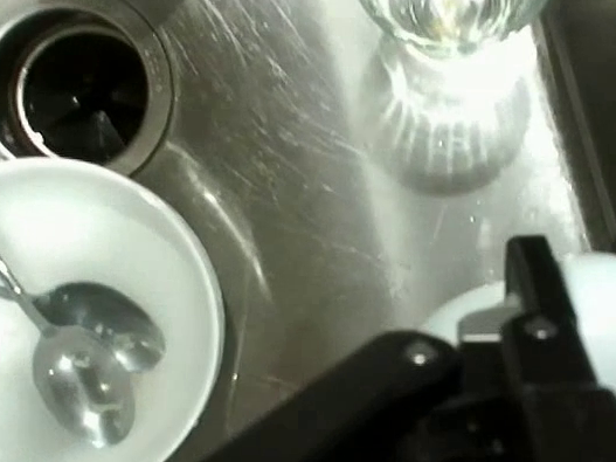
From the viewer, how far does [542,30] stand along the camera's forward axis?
0.443 metres

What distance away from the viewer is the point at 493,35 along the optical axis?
34.2 cm

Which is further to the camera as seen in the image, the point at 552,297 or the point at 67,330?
the point at 67,330

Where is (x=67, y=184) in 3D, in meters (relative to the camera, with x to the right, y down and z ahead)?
(-0.112, -0.022, 0.427)

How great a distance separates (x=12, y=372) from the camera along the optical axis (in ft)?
1.477

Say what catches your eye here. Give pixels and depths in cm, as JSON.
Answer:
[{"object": "drain", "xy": [80, 91], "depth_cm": 50.3}]

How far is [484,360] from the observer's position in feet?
0.415

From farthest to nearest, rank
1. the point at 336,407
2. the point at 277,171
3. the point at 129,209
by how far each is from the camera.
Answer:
the point at 277,171 > the point at 129,209 > the point at 336,407

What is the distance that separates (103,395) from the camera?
446 mm

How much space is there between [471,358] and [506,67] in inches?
13.87

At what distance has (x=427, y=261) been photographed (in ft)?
1.529

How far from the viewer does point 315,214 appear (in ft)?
1.557

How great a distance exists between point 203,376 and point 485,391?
1.052 feet

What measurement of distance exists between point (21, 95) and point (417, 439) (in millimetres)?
434

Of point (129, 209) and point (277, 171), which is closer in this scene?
point (129, 209)

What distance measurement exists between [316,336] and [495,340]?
0.350 metres

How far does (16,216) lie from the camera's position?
1.424ft

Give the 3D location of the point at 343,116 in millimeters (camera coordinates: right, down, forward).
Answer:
(20, -63, 469)
